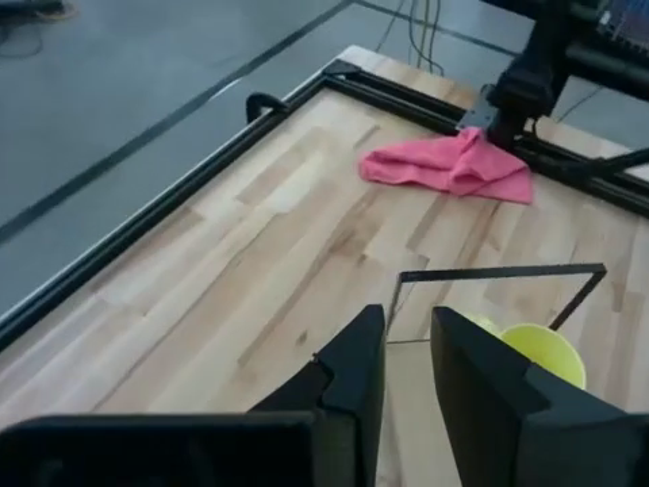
Query: Does the point at (421,103) appear deeper in the image than the point at (506,253)?
Result: Yes
Query: the depth at the point at (578,337), in meters? Leave out the unit.
Result: 0.544
Query: Please give distance of the point at (422,238) from the point at (578,337). Answer in meters. Leave out the unit.
Result: 0.249
Query: Say which is more distant from the camera: the point at (595,158) or the point at (199,351).
Result: point at (595,158)
Query: Estimate the distance from the camera to the point at (422,238). Answer in meters. Leave out the unit.
Result: 0.643
